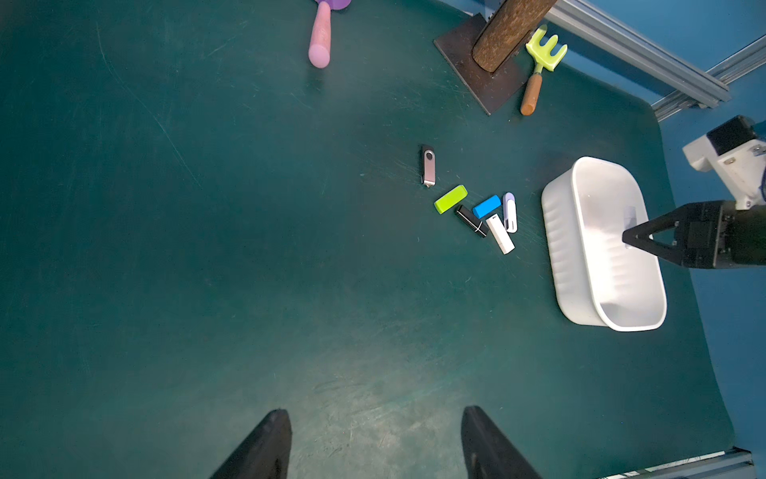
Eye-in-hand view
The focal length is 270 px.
- Determine, in the wrist camera frame, whether the TCP must shift up or down to point straight at the dark grey flash drive seen at (429, 158).
= up
- Forward gap along the gripper's pointing direction between gripper tips and the dark grey flash drive seen at (429, 158)? I need it in centimeters. Leave out the unit.
= 32.0
- Where does the dark grey flash drive seen at (429, 158) sit laterally compared with the fingertips? I need it in centimeters.
= right: 6.8
